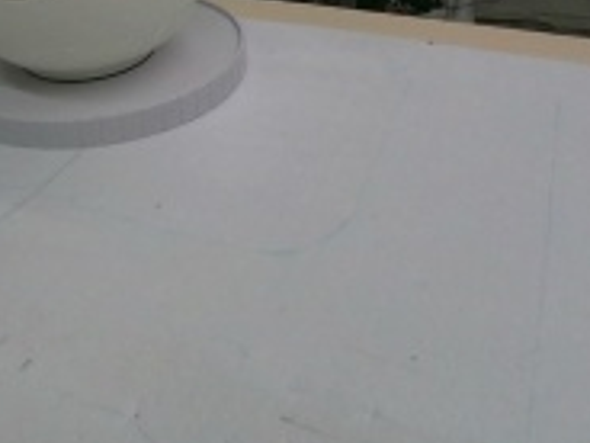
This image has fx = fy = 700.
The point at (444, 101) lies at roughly 35.6 cm from the camera.
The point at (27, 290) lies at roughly 24.7 cm from the camera.
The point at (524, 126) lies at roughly 33.8 cm from the camera.
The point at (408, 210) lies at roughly 28.7 cm from the camera.
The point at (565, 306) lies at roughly 24.8 cm from the camera.
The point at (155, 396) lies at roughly 21.4 cm from the camera.
